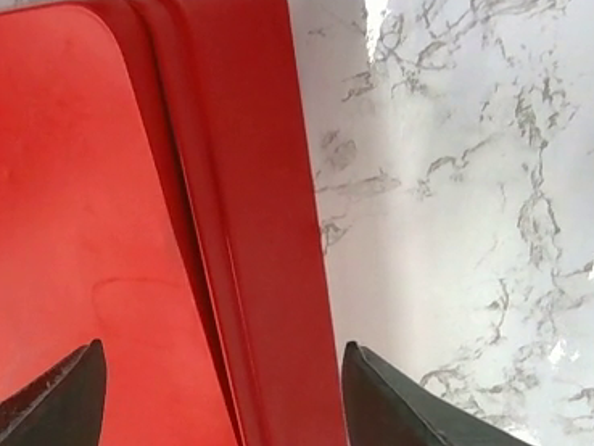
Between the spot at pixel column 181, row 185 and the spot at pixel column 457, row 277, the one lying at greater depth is the spot at pixel column 457, row 277.
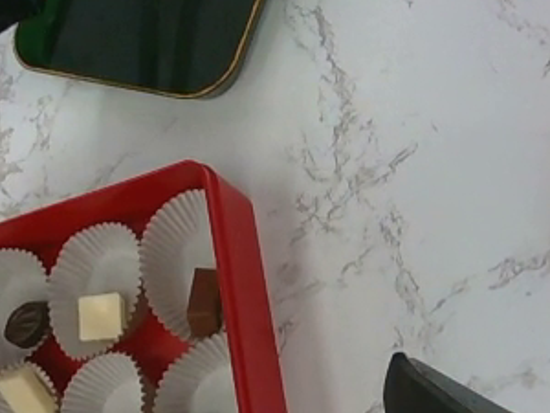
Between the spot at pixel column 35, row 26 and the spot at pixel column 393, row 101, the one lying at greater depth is the spot at pixel column 35, row 26.
